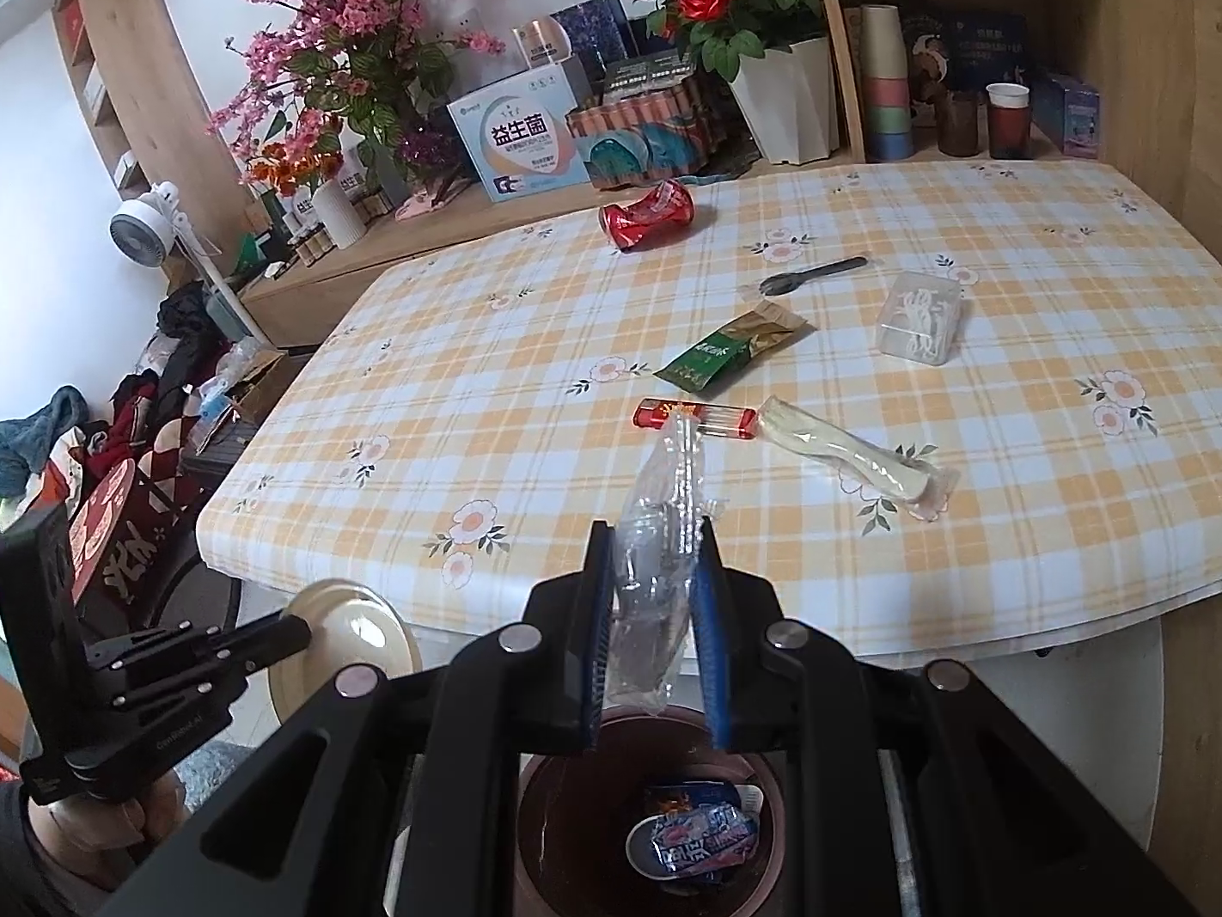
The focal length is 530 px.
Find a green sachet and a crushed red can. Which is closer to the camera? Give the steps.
Green sachet: pixel (729, 348), depth ≈ 38.4 cm
Crushed red can: pixel (648, 213), depth ≈ 56.3 cm
Compare the depths: 38.4 < 56.3
Answer: green sachet
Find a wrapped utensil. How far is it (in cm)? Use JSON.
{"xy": [854, 462], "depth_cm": 29.1}
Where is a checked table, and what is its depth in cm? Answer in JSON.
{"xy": [1034, 528], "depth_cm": 23.3}
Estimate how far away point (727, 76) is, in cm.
56.4
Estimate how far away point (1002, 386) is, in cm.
30.5
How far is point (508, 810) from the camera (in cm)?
4.6
